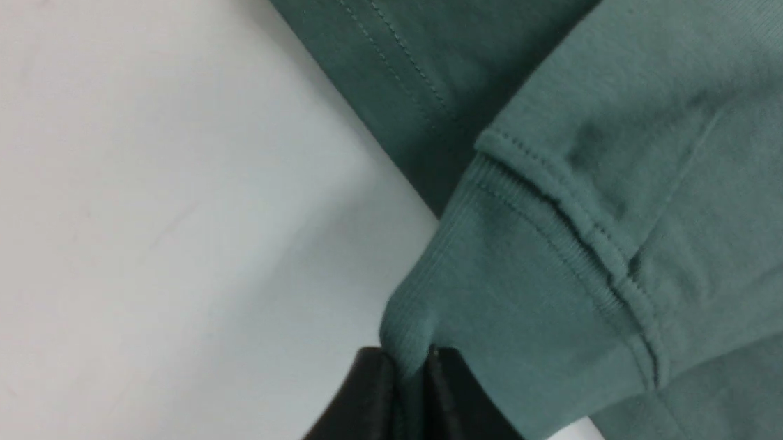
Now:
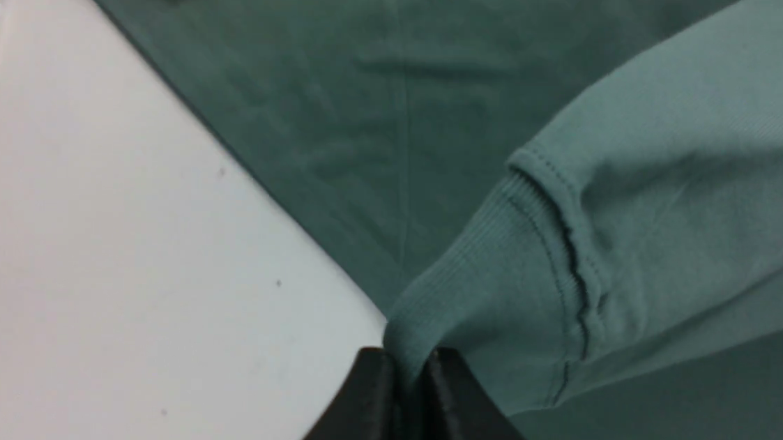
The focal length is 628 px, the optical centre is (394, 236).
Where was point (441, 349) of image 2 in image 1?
on the gripper
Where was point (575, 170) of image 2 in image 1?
moved
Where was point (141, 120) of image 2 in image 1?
out of view
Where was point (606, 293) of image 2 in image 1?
moved
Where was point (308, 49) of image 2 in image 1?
out of view
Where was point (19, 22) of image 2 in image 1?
out of view
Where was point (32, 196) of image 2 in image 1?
out of view
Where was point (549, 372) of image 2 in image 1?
moved
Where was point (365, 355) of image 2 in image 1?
on the gripper
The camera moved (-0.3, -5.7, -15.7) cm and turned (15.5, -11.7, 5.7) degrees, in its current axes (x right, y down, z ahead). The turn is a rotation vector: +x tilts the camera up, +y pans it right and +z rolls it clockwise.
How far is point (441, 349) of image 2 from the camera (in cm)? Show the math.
Same point in image 1: it moves with the camera, so can't triangulate
Depth by eye ≈ 11.4 cm
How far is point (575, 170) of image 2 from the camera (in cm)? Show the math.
Same point in image 1: it moved, so can't triangulate
Depth by eye ≈ 15.7 cm
